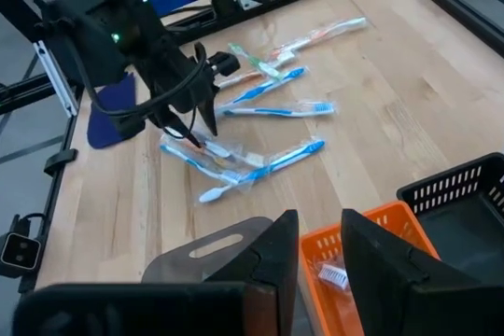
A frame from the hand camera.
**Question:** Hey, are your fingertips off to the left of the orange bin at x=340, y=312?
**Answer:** Yes.

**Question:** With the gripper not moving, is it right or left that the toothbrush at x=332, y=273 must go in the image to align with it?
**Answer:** left

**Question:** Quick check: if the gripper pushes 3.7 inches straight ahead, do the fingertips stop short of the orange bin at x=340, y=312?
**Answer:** Yes.

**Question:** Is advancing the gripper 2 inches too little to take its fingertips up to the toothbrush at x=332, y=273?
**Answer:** Yes.

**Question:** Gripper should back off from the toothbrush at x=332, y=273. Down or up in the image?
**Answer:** up

